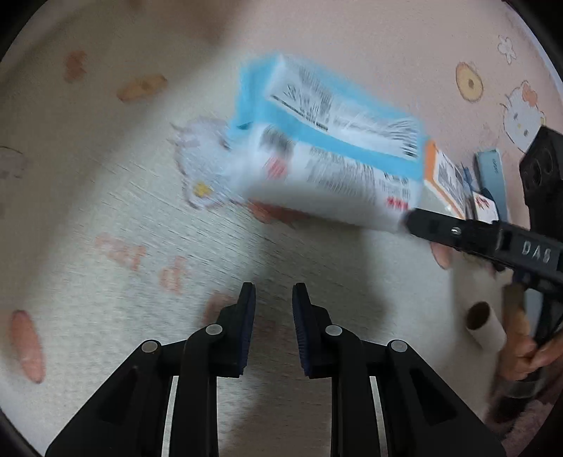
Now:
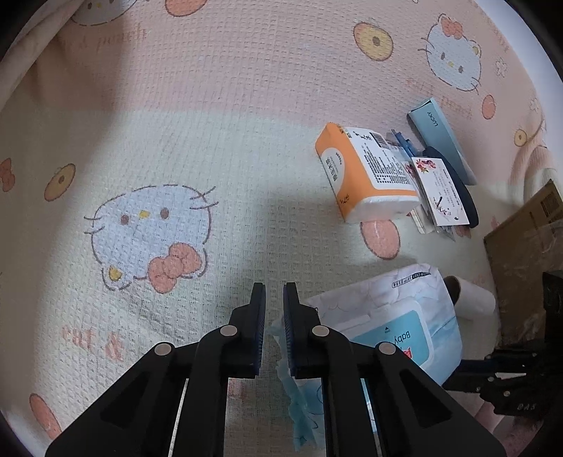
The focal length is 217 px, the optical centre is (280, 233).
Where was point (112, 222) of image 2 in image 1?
[208, 140]
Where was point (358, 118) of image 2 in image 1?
[438, 141]
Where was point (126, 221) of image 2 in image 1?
[224, 146]
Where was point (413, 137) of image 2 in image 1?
[473, 176]
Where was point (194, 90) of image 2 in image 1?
[311, 58]
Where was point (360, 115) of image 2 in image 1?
[440, 140]
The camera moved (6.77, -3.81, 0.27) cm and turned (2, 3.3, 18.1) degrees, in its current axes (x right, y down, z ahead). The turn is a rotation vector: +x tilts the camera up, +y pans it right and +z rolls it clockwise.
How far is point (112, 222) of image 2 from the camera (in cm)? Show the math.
Same point in image 1: (208, 140)
Lens distortion: too large to triangulate
Estimated depth ≈ 15.6 cm
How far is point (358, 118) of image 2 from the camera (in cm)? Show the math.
Same point in image 1: (438, 141)
Lens distortion: too large to triangulate
Estimated depth ≈ 27.1 cm
